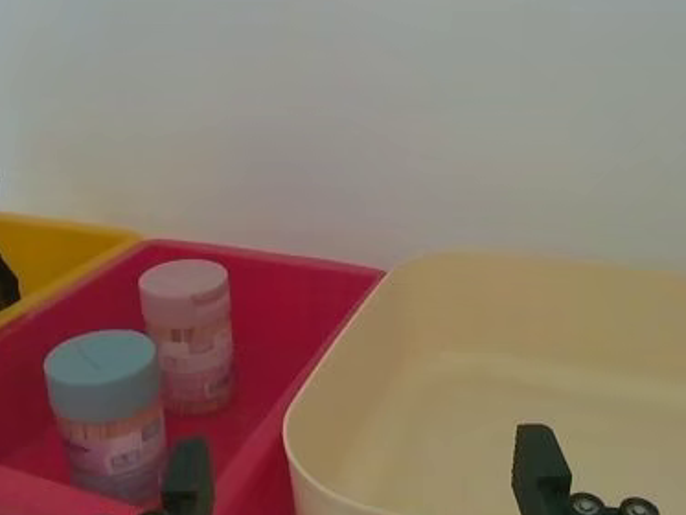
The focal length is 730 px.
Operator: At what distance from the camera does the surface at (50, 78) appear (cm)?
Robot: The camera sees the surface at (50, 78) at a depth of 57cm.
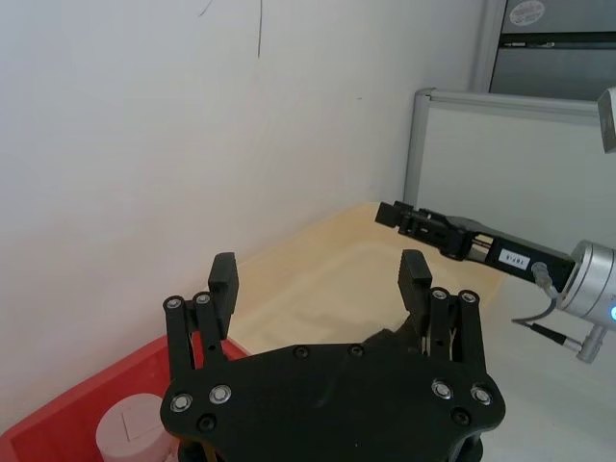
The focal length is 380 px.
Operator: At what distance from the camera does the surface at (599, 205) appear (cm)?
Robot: The camera sees the surface at (599, 205) at a depth of 62cm.
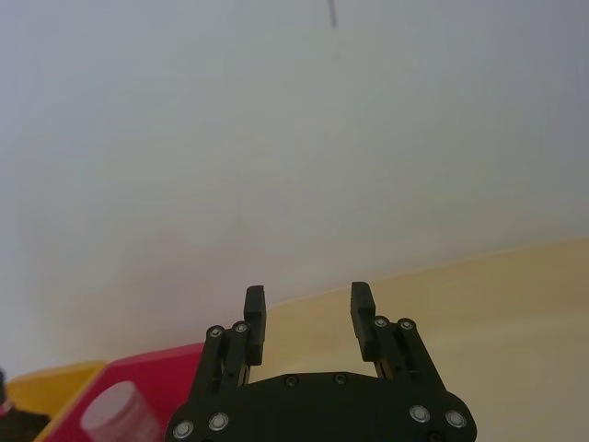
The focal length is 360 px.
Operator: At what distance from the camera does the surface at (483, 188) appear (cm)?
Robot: The camera sees the surface at (483, 188) at a depth of 34cm.
